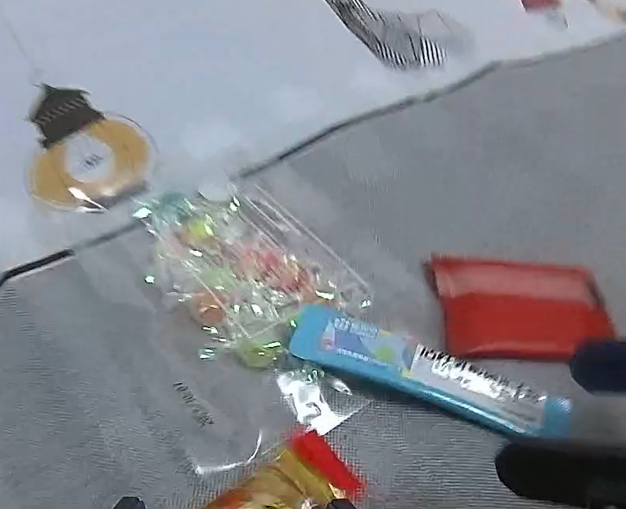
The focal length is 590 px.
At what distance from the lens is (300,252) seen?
249 mm

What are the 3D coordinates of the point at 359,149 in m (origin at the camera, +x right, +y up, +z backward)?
(0.025, 0.057, -0.316)

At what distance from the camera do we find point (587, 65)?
0.475 m

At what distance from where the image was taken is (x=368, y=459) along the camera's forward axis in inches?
7.17

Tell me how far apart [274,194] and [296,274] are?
5.4 centimetres

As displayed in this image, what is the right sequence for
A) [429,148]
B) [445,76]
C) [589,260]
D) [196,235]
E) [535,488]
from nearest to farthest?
[535,488] → [196,235] → [589,260] → [429,148] → [445,76]

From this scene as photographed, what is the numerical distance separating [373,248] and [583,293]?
0.097 metres

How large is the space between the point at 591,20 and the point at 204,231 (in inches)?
21.24

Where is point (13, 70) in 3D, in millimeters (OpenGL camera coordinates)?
(-152, 104, -272)

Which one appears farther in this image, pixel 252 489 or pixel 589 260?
pixel 589 260

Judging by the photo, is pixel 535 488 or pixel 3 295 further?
pixel 3 295

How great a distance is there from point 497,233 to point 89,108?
0.695 feet

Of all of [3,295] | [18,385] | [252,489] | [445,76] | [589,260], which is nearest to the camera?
[252,489]

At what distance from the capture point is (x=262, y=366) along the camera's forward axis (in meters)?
0.204

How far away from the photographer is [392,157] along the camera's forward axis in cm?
31.3

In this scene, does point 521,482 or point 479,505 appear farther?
point 479,505

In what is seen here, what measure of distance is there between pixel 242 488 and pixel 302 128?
0.210 m

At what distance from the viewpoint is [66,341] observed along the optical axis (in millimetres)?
203

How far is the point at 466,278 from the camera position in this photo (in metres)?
0.245

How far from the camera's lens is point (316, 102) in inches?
13.44

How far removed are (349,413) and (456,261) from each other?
0.305 feet

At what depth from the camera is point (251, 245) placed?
0.814ft

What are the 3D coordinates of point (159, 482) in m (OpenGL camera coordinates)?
(-0.047, -0.070, -0.168)
